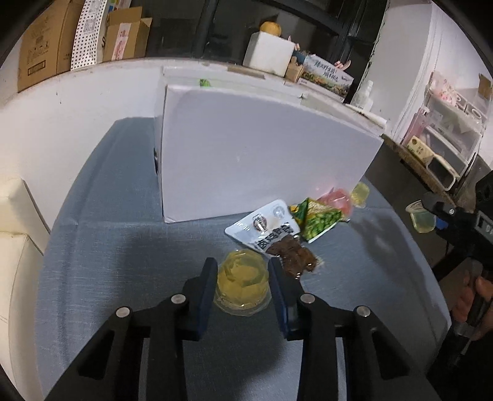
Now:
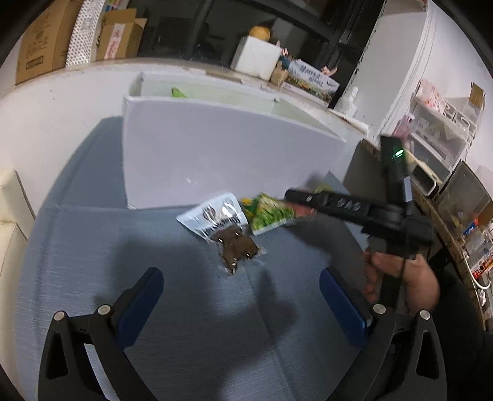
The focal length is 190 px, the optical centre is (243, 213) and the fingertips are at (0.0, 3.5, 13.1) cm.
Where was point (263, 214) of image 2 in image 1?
[315, 220]
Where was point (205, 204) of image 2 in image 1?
[256, 213]
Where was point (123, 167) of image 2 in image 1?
[160, 172]
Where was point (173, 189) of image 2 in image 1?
[214, 197]
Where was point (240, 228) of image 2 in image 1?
[295, 238]
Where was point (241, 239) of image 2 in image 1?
[300, 251]
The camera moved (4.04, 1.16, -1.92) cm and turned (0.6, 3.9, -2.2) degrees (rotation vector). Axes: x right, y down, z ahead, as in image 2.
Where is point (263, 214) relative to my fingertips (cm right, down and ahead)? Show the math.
Same point in image 1: (315, 220)
Lens distortion: too large to triangulate
Depth by eye ~ 20.6 cm
Right of the camera = (x - centre x) * depth / focal length = (263 - 243) * 20.6 / 190 = 2.2 cm
Down from the camera = (y - centre y) * depth / focal length = (214 - 213) * 20.6 / 190 = 0.1 cm
Offset = (right, down, depth) - fingertips = (2.2, 0.1, 20.6) - (0.0, 3.5, 13.1) = (2.2, -3.4, 7.5) cm
Between the fingers? no
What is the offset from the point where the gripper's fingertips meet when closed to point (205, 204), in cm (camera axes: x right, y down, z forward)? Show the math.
Same point in image 1: (256, 213)
Lens distortion: small
Without the rotation = (256, 213) rotated by (-0.6, -3.9, 2.2) degrees = (243, 215)
Shift in x = 243 - 205 = 38 px
Pixels from centre = 243 - 243 = 0 px
Depth = (focal length * move right - pixels from centre * move ahead) / shift = (190 * 4.04 - 0 * (-1.92)) / 38 = (767.6 - 0) / 38 = 767.6 / 38 = 20.2 cm
Right of the camera = (x - centre x) * depth / focal length = (205 - 243) * 20.2 / 190 = -4.0 cm
Down from the camera = (y - centre y) * depth / focal length = (204 - 213) * 20.2 / 190 = -1.0 cm
Offset = (right, down, depth) - fingertips = (-4.0, -1.0, 20.2) - (0.0, 3.5, 13.1) = (-4.0, -4.5, 7.1) cm
Between the fingers? no
